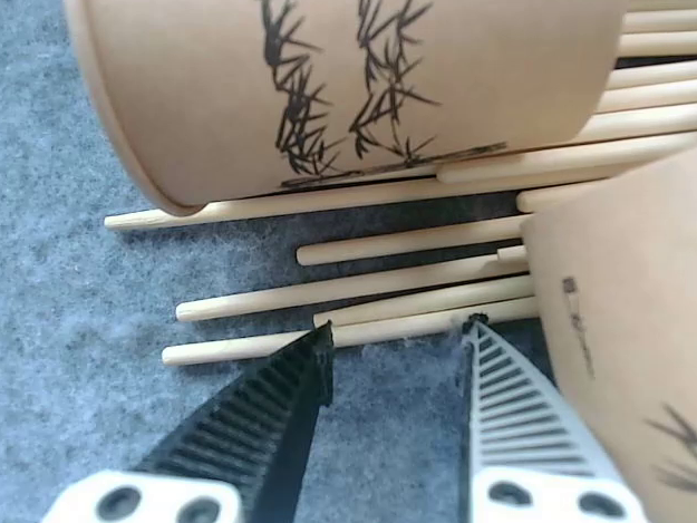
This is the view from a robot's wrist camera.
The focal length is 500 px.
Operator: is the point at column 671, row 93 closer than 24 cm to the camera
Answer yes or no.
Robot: yes
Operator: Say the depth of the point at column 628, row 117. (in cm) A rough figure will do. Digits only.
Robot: 13
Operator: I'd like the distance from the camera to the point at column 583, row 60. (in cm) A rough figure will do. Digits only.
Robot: 9
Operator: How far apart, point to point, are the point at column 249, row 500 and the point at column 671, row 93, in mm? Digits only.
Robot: 134
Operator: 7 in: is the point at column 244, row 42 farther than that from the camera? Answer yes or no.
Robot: no
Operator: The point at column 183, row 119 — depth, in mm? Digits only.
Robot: 85
